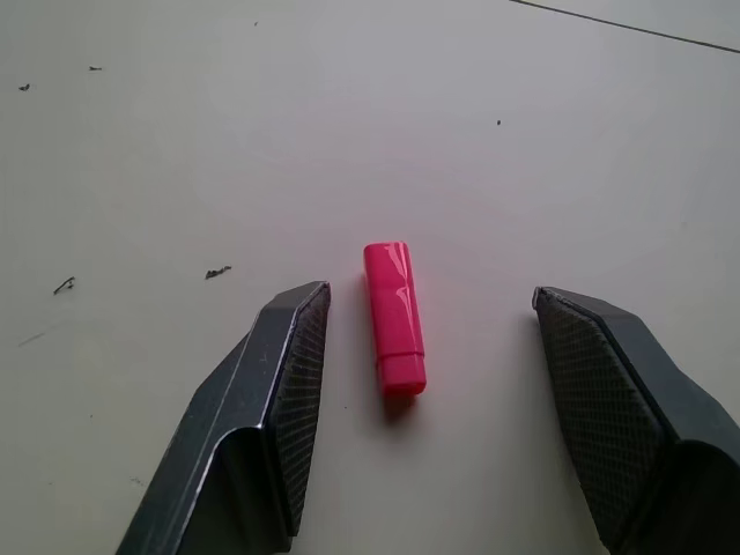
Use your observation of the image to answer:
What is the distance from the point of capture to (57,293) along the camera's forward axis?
0.110 metres

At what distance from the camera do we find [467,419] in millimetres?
94

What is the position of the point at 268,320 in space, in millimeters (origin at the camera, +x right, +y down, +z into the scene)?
(-15, 7, 74)

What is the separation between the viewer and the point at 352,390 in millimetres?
97

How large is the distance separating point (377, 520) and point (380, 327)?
0.119 ft

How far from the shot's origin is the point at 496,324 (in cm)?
10.4

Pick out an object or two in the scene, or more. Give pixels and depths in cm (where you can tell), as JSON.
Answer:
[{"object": "pale tabletop", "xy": [175, 139]}, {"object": "small red plastic cap", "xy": [393, 316], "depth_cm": 9.2}]

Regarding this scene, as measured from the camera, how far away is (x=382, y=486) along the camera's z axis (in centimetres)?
8.8

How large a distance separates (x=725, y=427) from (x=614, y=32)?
0.153 metres

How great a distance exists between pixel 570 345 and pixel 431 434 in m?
0.032

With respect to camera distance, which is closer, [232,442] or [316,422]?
[232,442]

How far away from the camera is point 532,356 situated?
0.327 ft

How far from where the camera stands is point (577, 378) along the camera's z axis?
0.262 feet

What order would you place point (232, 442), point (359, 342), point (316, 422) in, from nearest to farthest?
point (232, 442) < point (316, 422) < point (359, 342)

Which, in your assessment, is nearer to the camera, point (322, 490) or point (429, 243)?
point (322, 490)

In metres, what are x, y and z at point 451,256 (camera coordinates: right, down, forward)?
(0.021, -0.005, 0.112)

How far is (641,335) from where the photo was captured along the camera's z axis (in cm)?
6.9

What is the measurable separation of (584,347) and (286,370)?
0.165 feet
